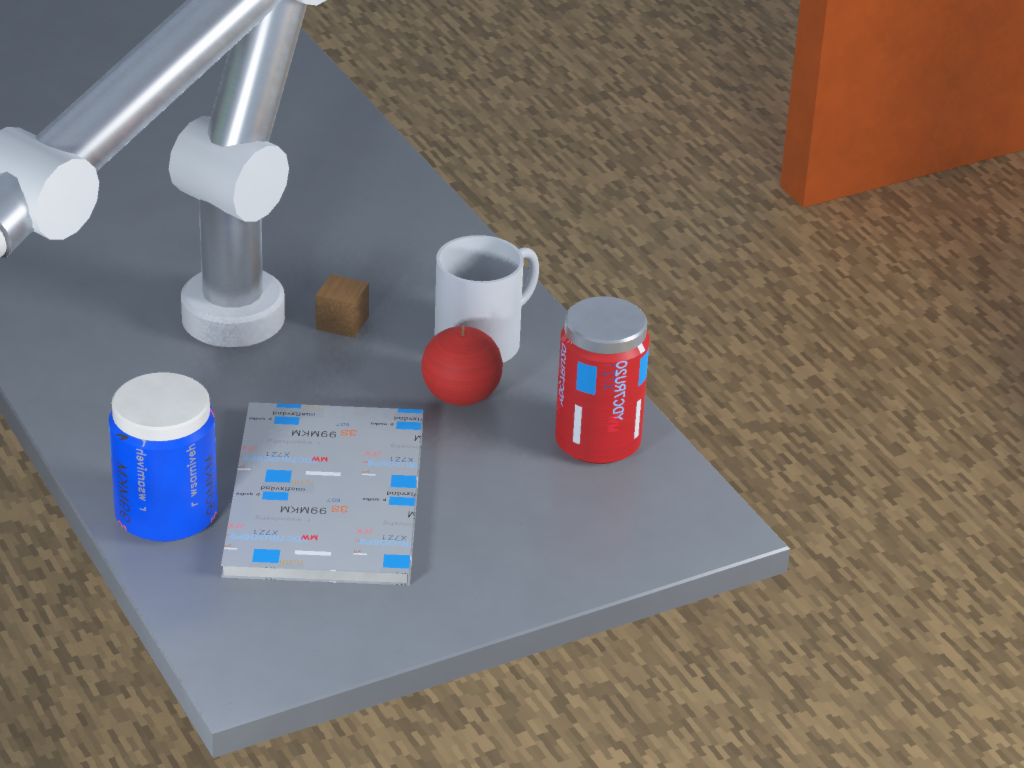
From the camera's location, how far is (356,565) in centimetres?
228.2

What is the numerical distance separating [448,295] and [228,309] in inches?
8.39

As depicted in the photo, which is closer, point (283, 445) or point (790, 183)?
point (283, 445)

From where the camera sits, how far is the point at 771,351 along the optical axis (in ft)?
13.231

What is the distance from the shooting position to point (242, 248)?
2516mm

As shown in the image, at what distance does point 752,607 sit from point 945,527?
0.334 metres

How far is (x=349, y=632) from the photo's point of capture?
2232 millimetres

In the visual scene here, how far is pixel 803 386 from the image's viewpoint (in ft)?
13.000

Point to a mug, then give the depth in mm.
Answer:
[484, 288], 2495 mm

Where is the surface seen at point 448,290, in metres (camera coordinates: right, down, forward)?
(-0.059, -0.087, 2.510)

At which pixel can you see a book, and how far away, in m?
(325, 494), 2.359 m

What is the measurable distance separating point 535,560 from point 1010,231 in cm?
219.9

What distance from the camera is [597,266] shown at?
420.5 cm

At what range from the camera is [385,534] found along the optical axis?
2317 millimetres

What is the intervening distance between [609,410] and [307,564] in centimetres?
31.1

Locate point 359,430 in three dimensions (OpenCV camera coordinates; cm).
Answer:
(-13.8, 4.2, 243.7)

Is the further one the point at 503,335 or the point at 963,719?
the point at 963,719

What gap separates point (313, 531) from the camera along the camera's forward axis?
7.600ft

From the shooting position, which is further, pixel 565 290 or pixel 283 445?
pixel 565 290
